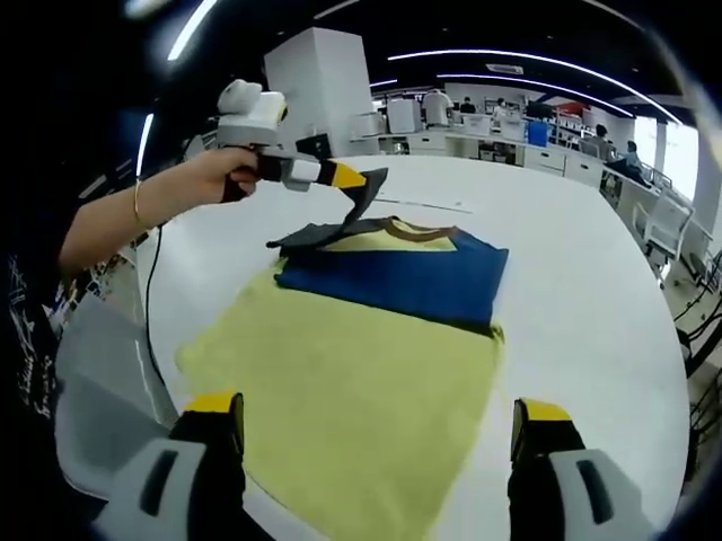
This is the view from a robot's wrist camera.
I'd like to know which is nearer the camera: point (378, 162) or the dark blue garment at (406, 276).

the dark blue garment at (406, 276)

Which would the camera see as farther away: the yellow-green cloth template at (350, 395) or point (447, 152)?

point (447, 152)

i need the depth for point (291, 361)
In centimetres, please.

23.2 cm

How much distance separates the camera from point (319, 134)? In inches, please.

92.4 in

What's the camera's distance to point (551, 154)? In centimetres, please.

140.6 cm

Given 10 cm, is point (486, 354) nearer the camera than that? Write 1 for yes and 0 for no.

0

